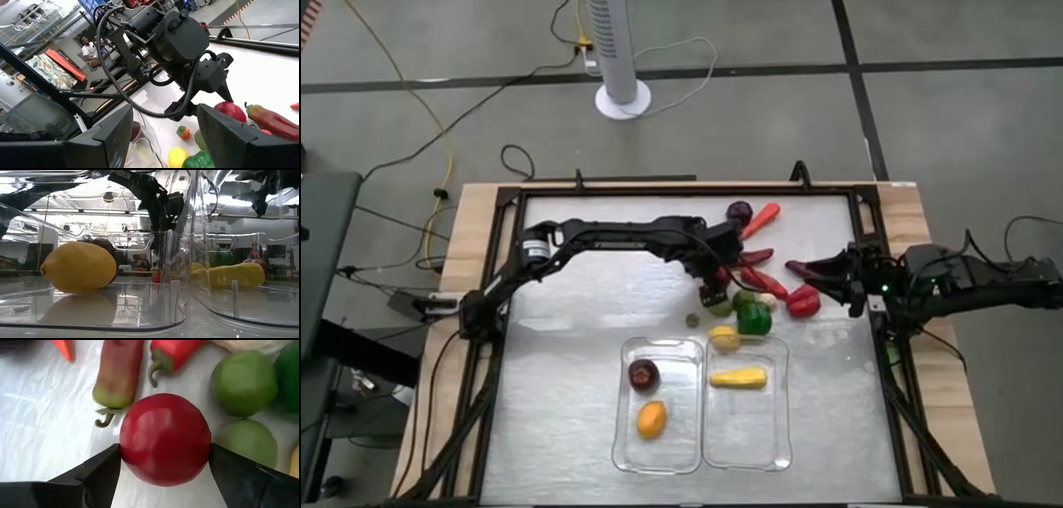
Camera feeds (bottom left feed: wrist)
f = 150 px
Measured at the fingertips, my distance to the red round fruit at (163, 438) is 0.026 m.
